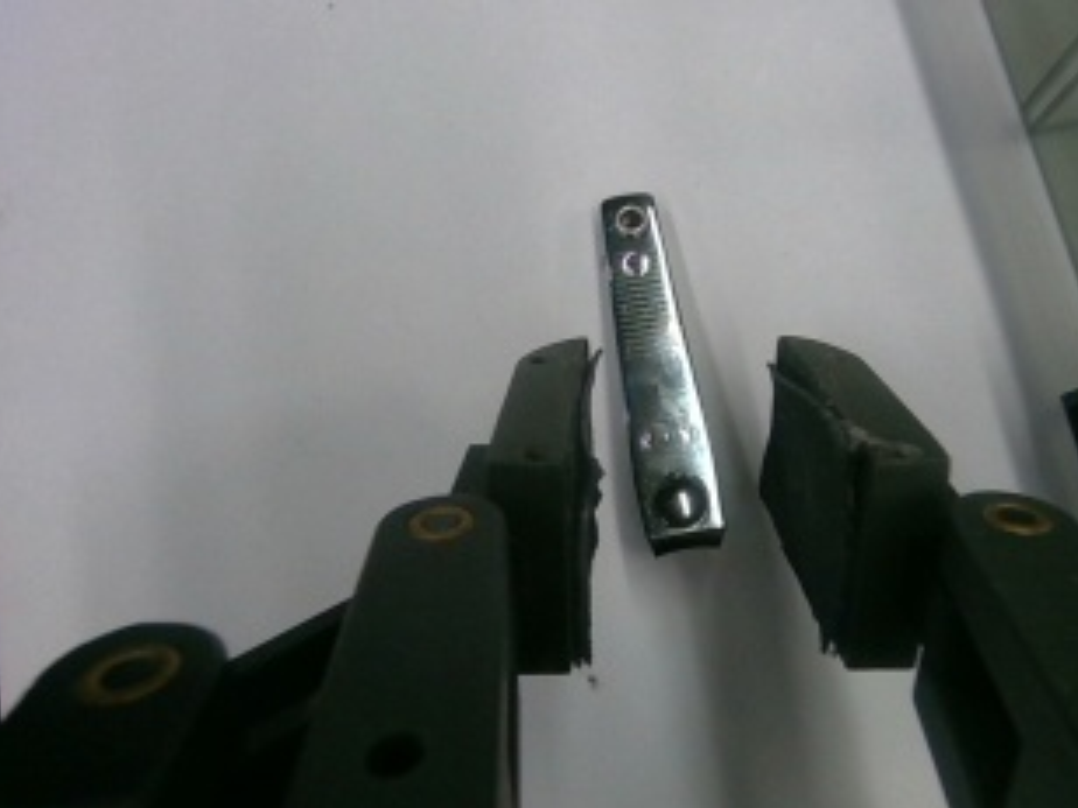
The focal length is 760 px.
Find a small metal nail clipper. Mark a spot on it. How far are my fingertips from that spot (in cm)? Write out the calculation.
Where the fingertips would meet: pixel (688, 463), depth ≈ 11.2 cm
Small metal nail clipper: pixel (663, 376), depth ≈ 11.5 cm
Ahead = object depth − fingertip depth = 11.5 − 11.2 = 0.3 cm
Right of the fingertips ≈ -0.4 cm
Down from the fingertips ≈ -1.3 cm
Straight-line distance = √(ahead² + right² + down²) = √(0.3² + (-0.4)² + (-1.3)²) = 1.4 cm
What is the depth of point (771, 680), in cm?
11.4
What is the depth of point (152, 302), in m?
0.13
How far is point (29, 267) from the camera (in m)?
0.13
